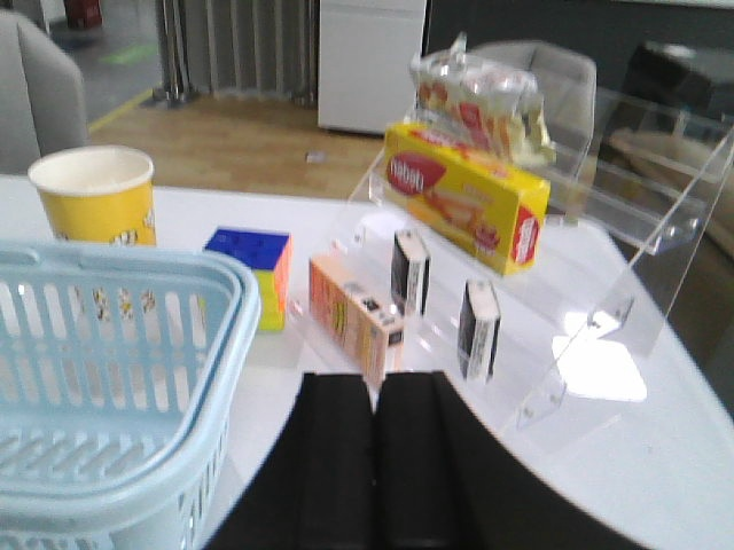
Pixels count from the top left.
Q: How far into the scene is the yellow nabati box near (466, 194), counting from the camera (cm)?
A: Close to 51.7 centimeters.
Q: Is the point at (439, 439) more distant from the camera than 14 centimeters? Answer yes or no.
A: no
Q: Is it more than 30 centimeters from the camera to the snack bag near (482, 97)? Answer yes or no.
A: yes
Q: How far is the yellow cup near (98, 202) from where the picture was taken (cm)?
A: Around 55.7 centimeters.
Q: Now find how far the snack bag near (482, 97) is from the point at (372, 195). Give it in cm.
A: Around 19.0 centimeters.
